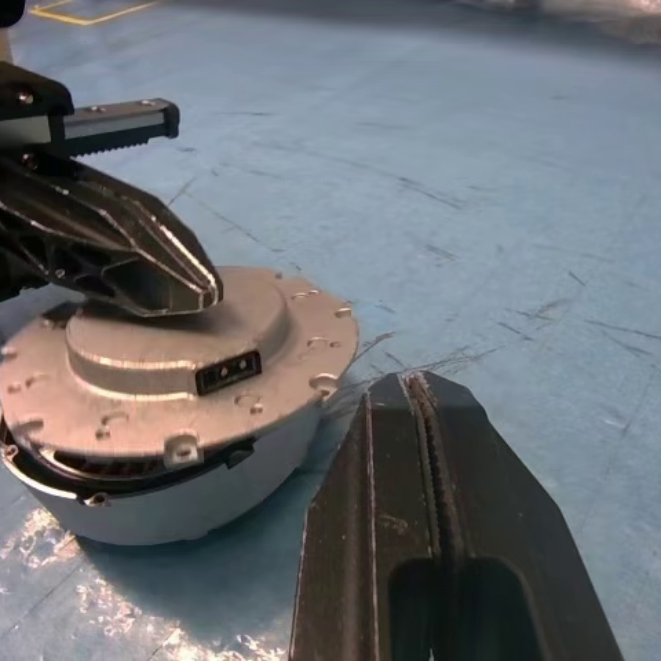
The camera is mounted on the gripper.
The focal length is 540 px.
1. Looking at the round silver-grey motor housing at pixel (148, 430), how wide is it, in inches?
It's about 2.3 in across.
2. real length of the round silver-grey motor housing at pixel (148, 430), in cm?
Looks like 9.5 cm.
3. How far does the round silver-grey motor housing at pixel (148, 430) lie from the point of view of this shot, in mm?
122 mm from the camera.
